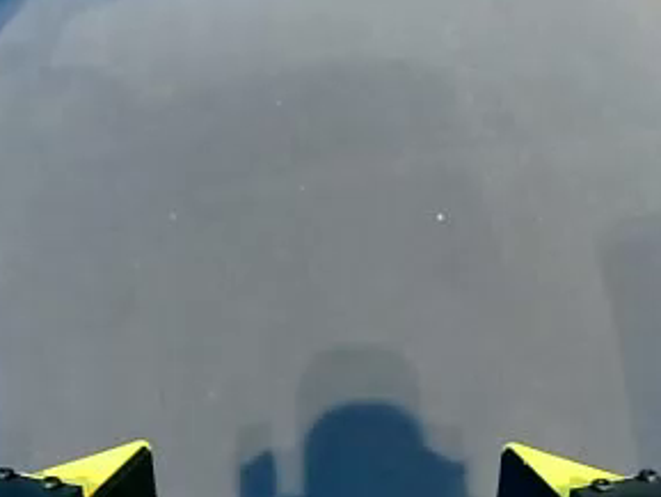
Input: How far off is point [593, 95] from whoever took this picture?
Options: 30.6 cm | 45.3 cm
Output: 30.6 cm
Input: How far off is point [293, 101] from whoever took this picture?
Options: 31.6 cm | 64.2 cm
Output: 31.6 cm
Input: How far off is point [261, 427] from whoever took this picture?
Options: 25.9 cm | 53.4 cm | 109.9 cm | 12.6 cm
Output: 25.9 cm
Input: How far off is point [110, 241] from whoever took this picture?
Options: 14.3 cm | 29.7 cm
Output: 29.7 cm
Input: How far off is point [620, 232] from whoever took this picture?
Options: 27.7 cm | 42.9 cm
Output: 27.7 cm
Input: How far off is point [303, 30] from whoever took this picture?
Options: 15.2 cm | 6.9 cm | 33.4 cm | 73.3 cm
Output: 33.4 cm
